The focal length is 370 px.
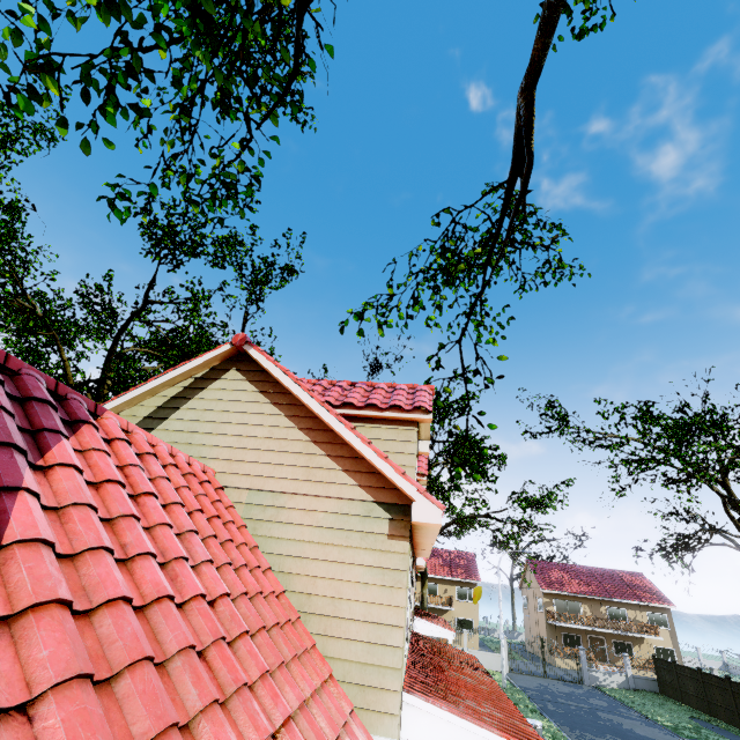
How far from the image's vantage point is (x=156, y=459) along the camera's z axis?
16.5 feet

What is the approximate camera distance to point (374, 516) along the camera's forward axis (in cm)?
638

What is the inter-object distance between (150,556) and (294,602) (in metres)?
3.35

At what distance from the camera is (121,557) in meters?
3.04

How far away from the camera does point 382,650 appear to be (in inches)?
214

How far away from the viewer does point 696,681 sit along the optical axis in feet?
84.5

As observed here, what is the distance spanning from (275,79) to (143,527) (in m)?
7.51

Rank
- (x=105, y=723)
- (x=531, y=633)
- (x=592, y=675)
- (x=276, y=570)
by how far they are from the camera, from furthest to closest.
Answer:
(x=531, y=633)
(x=592, y=675)
(x=276, y=570)
(x=105, y=723)

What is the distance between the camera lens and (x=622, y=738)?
60.6ft

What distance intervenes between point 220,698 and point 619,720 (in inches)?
1179

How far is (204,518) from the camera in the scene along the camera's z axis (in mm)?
4949

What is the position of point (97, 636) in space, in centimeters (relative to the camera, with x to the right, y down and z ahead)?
(-172, 168, 234)

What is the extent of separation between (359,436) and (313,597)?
266 centimetres

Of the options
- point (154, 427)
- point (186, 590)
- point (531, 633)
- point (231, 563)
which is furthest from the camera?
point (531, 633)

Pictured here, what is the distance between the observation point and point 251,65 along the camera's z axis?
17.3 meters

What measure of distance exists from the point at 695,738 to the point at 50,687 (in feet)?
105

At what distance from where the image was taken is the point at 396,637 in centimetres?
550

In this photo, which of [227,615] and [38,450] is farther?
[227,615]

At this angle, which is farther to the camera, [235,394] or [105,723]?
[235,394]

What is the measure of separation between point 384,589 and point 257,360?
16.5 feet

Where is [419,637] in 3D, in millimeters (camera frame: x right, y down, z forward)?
(1456, 7930, 10961)

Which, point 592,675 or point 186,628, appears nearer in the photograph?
point 186,628

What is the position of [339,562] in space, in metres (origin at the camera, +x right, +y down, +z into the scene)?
(-0.50, 3.17, 6.09)
